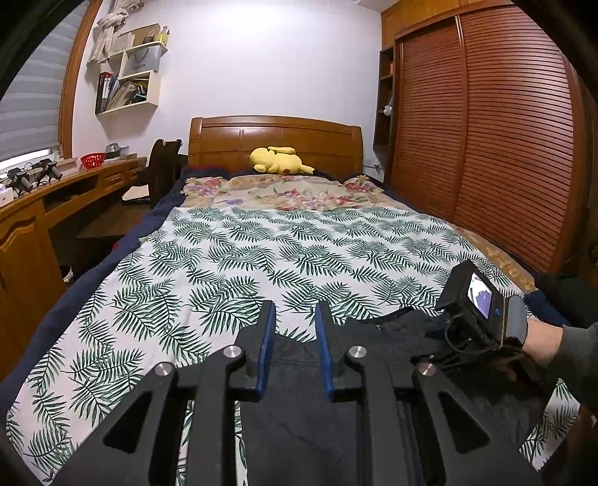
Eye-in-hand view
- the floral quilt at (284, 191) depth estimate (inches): 54
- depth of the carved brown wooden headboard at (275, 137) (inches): 65
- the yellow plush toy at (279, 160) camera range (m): 1.54
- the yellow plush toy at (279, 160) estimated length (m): 0.39
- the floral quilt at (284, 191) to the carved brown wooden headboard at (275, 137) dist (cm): 61
